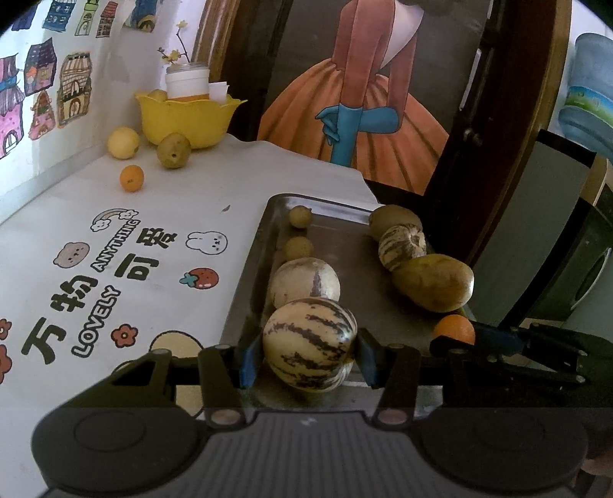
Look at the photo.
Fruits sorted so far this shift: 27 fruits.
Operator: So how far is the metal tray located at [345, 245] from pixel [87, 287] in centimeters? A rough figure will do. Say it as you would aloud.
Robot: Twenty-six centimetres
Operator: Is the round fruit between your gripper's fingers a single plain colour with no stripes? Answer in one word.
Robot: No
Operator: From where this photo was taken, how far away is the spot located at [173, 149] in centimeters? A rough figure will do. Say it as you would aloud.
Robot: Thirty-five centimetres
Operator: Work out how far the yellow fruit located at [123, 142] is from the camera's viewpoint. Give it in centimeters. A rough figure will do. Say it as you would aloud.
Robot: Thirty-five centimetres
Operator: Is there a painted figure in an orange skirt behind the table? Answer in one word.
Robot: Yes
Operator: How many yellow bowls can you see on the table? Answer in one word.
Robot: One
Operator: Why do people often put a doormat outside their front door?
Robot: People use a doormat to wipe dirt and water off their shoes before going inside.
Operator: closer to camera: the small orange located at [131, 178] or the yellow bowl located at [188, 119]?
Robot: The small orange
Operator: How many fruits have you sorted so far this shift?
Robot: I have sorted 27 fruits so far this shift.
